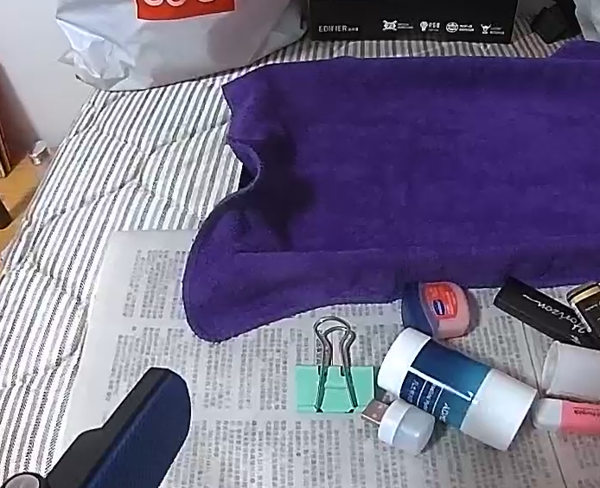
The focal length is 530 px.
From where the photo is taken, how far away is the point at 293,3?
1.612 feet

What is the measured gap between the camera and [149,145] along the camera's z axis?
1.448 feet

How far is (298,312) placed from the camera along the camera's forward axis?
0.32 metres

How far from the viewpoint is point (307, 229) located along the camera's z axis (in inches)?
13.89

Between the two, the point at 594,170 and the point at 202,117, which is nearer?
the point at 594,170

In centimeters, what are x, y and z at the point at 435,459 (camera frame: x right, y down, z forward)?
(6.4, 11.0, 24.6)

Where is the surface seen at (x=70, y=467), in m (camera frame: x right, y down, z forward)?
(-0.040, 0.037, 0.078)

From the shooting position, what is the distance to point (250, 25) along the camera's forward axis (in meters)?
0.46

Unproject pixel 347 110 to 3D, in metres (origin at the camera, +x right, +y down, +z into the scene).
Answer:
(0.038, -0.110, 0.428)

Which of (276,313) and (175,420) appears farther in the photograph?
(276,313)

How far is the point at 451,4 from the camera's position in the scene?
1.543 ft

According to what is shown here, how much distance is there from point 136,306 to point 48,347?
6.9 cm

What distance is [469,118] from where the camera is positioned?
0.41 m

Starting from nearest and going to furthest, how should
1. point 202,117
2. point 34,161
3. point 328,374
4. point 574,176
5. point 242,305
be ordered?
point 328,374 → point 242,305 → point 574,176 → point 202,117 → point 34,161

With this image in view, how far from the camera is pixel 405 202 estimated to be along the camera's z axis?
14.07 inches

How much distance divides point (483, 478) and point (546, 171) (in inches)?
9.25

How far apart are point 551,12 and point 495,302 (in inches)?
14.99

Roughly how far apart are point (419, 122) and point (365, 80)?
2.31 inches

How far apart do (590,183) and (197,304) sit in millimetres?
289

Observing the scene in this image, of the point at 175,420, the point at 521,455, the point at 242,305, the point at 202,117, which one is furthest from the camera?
the point at 202,117

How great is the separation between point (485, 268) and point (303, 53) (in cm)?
31.6

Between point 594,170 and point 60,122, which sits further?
point 60,122

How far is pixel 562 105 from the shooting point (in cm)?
40.7
